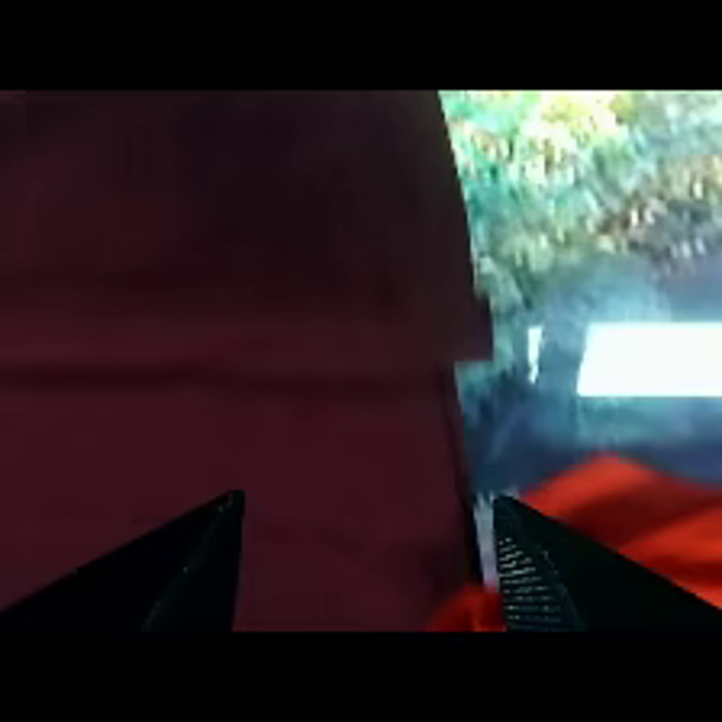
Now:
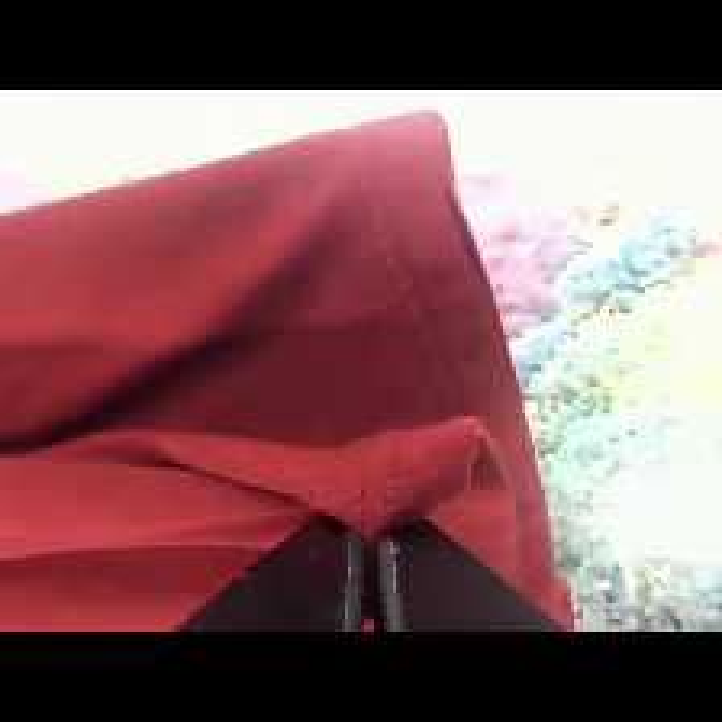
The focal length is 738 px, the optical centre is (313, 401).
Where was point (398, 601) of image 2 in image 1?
on the gripper
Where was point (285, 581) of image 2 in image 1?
on the gripper
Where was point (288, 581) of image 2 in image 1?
on the gripper
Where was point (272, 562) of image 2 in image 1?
on the gripper
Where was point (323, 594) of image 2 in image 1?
on the gripper
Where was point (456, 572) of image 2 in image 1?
on the gripper
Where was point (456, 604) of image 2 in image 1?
on the gripper
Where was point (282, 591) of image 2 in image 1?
on the gripper
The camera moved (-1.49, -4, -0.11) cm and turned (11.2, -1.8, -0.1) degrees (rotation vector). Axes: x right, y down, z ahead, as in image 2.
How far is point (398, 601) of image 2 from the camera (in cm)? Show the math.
Same point in image 1: it moves with the camera, so can't triangulate
Estimated depth ≈ 11.2 cm
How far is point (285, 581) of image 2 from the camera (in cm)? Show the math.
Same point in image 1: it moves with the camera, so can't triangulate
Estimated depth ≈ 11.3 cm
